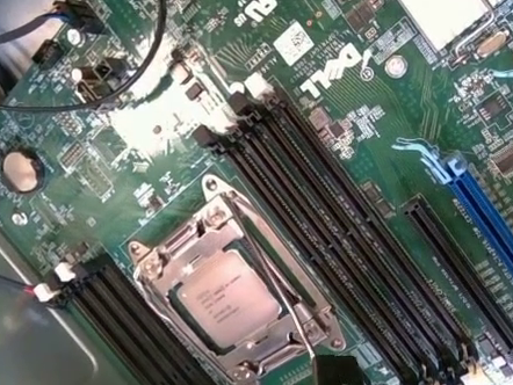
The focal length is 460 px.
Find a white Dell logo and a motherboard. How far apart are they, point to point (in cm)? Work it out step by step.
White Dell logo: pixel (351, 56), depth ≈ 18.0 cm
Motherboard: pixel (397, 166), depth ≈ 18.9 cm
Difference in the image plane ≈ 4.7 cm
Depth difference = 18.9 - 18.0 = 0.9 cm
Total distance = √(difference in the image plane² + depth difference²) = √(4.7² + 0.9²) = 4.8 cm
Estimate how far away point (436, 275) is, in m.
0.200
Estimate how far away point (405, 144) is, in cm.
18.5
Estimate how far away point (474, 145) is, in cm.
17.9
